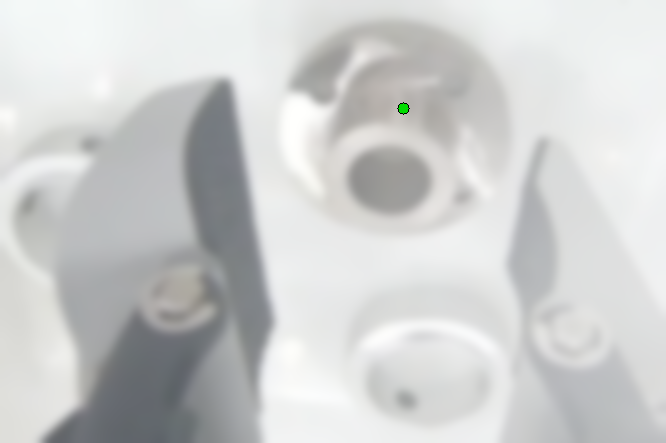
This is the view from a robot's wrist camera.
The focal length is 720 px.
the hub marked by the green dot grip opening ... 5.4 centimetres
